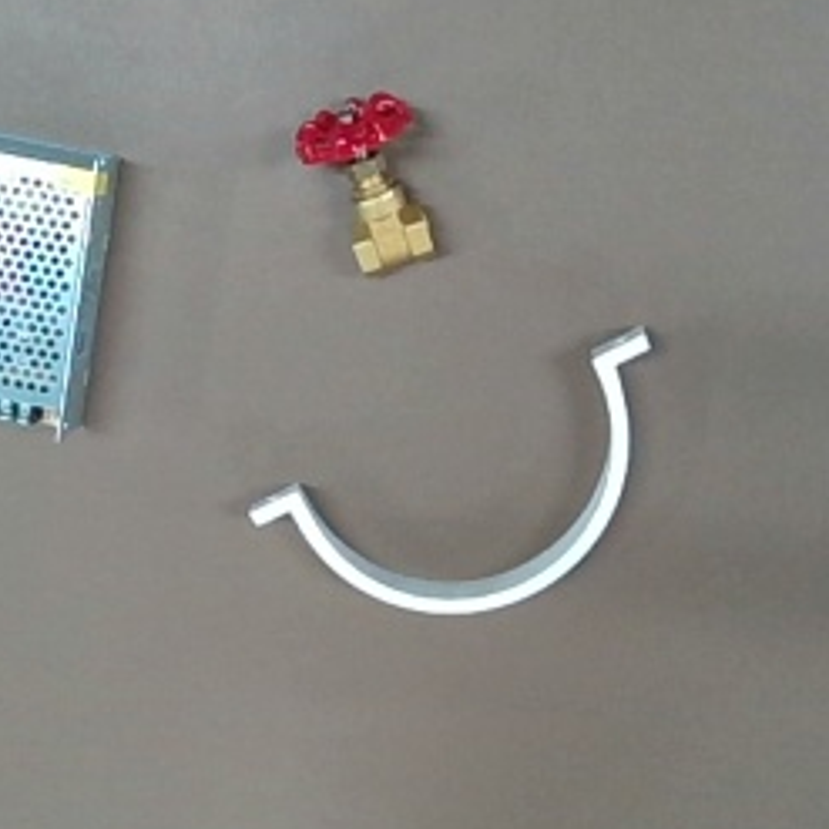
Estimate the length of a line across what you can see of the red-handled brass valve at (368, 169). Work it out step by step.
Physical span ≈ 7.2 cm
Edge pixels: (344, 105), (405, 262)
Apparent span = √((405 - 344)² + (262 - 105)²) = 168 px
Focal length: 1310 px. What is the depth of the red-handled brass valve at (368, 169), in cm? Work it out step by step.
Depth = focal length · physical span / apparent span = 1310 · 7.2 / 168 = 56.1 cm
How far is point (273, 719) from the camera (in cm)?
65.8
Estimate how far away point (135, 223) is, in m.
0.606
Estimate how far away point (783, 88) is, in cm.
56.6
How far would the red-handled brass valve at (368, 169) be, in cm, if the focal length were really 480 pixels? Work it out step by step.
Depth = focal length · physical span / apparent span = 480 · 7.2 / 168 = 20.6 cm
